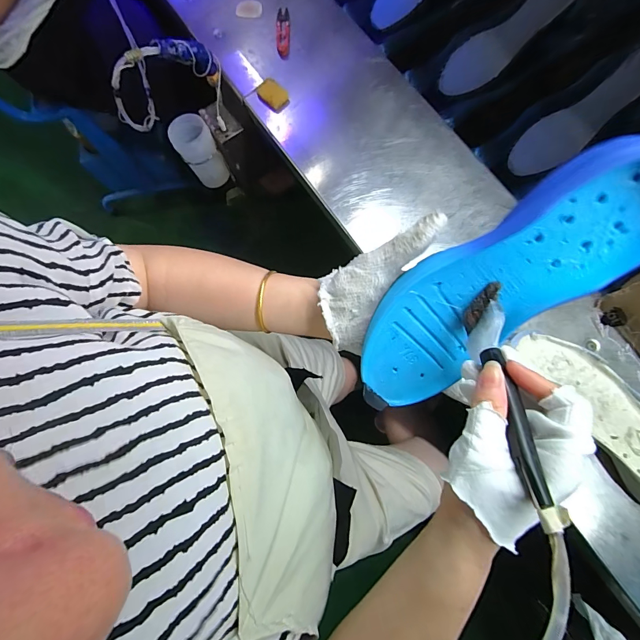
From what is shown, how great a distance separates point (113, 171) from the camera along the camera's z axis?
3.976 ft

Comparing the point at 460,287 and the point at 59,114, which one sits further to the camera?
the point at 59,114

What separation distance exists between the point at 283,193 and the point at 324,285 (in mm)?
1083

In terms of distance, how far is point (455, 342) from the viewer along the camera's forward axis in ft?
0.988

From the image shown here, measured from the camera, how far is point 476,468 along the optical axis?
0.206 metres

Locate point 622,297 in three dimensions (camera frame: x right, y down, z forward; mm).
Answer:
(395, -30, 465)

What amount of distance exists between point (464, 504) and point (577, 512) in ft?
1.219

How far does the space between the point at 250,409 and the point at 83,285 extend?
0.466ft

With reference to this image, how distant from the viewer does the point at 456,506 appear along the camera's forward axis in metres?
0.213

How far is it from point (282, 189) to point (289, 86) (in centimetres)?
68.3

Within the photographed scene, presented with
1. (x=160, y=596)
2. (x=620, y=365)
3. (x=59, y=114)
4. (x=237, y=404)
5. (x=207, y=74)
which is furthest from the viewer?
(x=59, y=114)

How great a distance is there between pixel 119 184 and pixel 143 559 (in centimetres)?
140.8

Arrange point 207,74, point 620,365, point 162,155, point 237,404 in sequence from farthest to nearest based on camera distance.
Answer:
point 162,155, point 207,74, point 620,365, point 237,404

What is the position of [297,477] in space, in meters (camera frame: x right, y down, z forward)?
(-0.016, 0.111, 0.251)

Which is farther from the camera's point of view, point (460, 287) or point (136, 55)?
point (136, 55)

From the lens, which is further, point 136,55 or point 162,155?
point 162,155

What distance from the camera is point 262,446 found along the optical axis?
221 mm

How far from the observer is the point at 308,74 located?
2.031 feet

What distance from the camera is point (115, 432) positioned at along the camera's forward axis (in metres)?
0.156

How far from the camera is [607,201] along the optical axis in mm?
236

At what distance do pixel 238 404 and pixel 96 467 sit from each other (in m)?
0.088

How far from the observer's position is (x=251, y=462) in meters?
0.209

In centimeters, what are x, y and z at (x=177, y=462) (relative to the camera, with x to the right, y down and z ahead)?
(-6.4, 6.4, 16.0)
